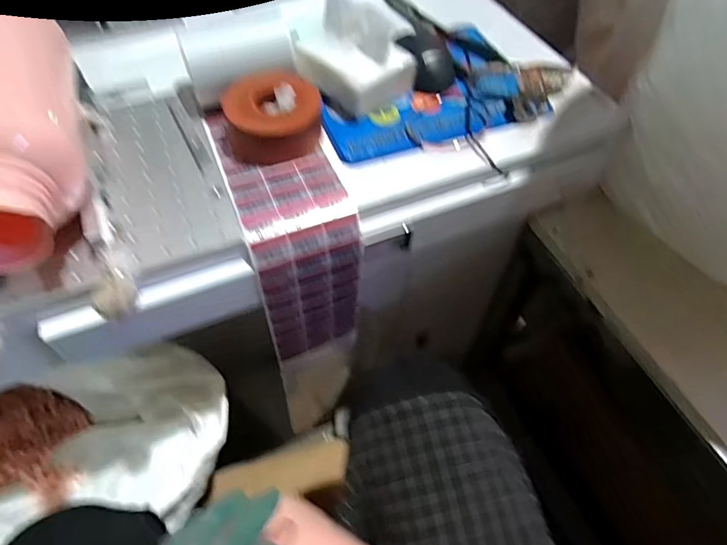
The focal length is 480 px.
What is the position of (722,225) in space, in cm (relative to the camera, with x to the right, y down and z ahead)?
(33.5, -4.4, 46.2)

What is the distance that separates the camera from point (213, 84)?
20.06 inches

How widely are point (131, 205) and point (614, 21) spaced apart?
2.321 feet

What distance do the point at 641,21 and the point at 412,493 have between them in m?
0.694

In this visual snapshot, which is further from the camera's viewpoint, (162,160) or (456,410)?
(162,160)

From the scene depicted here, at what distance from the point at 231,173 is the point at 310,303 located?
160 mm

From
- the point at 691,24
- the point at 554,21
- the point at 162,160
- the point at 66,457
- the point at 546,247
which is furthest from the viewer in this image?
the point at 554,21

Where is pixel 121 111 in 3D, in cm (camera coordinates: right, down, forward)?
(-27.7, -18.4, 53.5)

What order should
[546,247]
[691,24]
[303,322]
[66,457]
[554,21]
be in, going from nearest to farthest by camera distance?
[691,24] → [303,322] → [546,247] → [66,457] → [554,21]

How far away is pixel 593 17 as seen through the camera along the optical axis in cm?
76.4

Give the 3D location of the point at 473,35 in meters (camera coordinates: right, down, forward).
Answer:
(0.143, -0.310, 0.629)

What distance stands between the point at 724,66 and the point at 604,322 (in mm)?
267

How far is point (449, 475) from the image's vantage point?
0.397 m

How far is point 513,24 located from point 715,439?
1.811 feet

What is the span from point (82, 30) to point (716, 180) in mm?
741

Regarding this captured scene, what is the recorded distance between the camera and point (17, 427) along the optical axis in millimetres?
822

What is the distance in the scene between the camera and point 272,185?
1.560 ft

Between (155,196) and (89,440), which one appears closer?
(155,196)

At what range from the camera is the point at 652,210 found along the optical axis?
1.774 feet

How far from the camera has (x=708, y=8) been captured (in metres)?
0.388

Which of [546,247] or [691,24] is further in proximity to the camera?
[546,247]

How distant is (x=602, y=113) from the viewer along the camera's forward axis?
1.833ft

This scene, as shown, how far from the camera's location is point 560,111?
0.573 metres
